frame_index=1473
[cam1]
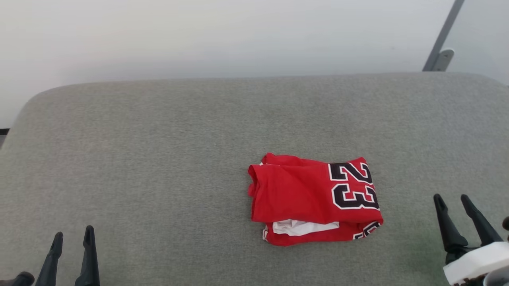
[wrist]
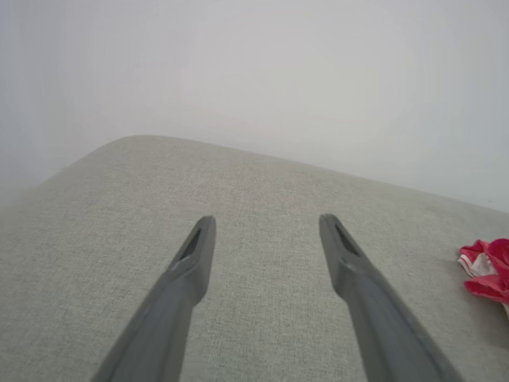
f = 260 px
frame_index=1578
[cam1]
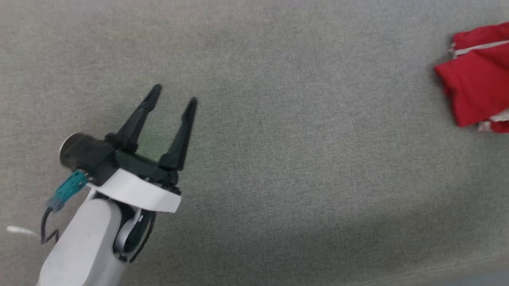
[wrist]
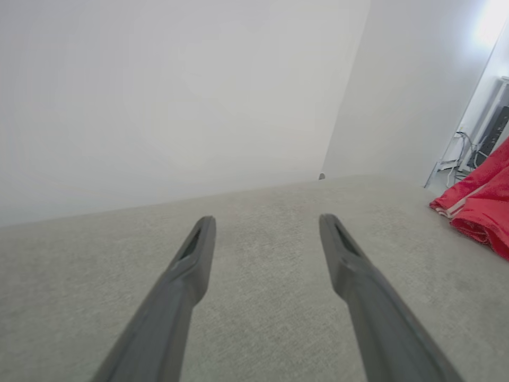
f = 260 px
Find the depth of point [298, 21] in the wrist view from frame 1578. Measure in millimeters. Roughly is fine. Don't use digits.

four hundred seventy-three millimetres

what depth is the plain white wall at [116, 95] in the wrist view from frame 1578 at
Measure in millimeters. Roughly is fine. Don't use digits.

three hundred eighty millimetres

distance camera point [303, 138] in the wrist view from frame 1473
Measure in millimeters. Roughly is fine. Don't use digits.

six hundred thirty-three millimetres

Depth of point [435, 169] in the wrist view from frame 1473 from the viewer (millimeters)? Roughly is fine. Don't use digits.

six hundred forty-two millimetres

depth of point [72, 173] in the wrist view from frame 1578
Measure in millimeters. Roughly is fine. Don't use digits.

three hundred ninety-eight millimetres

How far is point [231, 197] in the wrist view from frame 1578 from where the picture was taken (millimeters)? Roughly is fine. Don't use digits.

three hundred sixty-two millimetres

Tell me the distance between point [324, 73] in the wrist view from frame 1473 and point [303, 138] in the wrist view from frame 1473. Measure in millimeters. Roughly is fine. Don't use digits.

one hundred fifty-three millimetres

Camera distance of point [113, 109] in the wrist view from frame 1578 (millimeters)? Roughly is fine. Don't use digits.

three hundred eighty-six millimetres

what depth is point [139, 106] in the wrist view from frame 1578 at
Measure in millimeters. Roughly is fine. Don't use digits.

four hundred three millimetres

